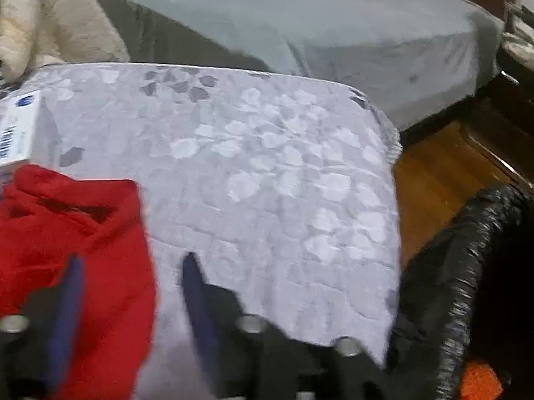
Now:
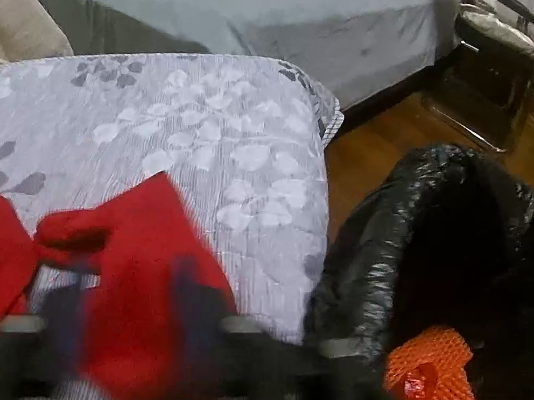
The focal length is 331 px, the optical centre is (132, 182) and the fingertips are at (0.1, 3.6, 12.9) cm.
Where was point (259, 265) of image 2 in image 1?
[346, 298]
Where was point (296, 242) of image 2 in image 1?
[379, 277]
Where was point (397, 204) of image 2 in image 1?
[470, 245]
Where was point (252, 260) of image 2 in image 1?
[340, 293]
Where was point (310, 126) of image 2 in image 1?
[383, 157]
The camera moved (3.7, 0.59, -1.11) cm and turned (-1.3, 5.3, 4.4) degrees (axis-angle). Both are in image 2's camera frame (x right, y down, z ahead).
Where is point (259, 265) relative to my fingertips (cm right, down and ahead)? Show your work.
In image 1: (346, 298)
Lens distortion: too large to triangulate
Estimated depth ≈ 16.3 cm
Right of the camera ≈ 6.7 cm
Down from the camera ≈ 4.4 cm
Offset = (right, down, depth) - fingertips = (6.7, 4.4, 16.3) - (0.1, 3.6, 12.9) = (6.6, 0.8, 3.4) cm
Is that point where the fingertips would close? no
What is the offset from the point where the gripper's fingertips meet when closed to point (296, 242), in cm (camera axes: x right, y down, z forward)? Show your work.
In image 1: (379, 277)
Lens distortion: too large to triangulate
Estimated depth ≈ 16.6 cm
Right of the camera ≈ 9.1 cm
Down from the camera ≈ 3.4 cm
Offset = (right, down, depth) - fingertips = (9.1, 3.4, 16.6) - (0.1, 3.6, 12.9) = (9.0, -0.2, 3.7) cm
Is that point where the fingertips would close? no
